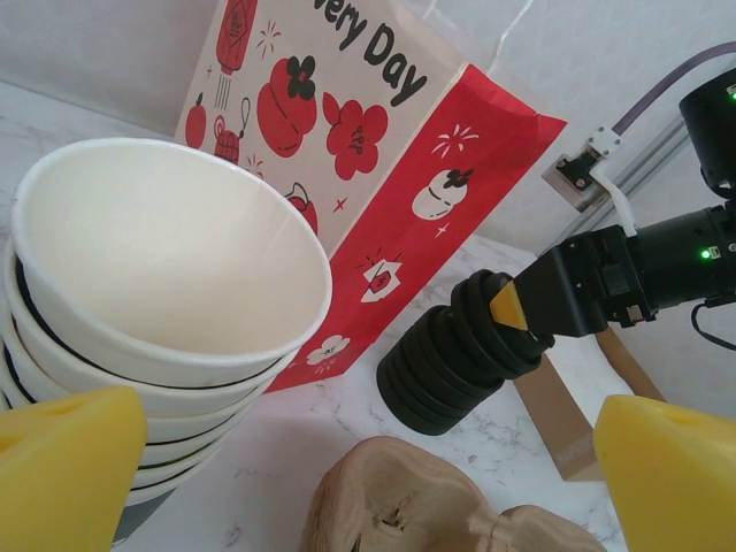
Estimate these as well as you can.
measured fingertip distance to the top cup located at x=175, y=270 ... 11.6cm
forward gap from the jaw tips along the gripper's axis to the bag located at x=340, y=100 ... 17.5cm
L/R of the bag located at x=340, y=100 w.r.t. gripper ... left
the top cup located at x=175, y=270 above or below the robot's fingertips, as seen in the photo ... above
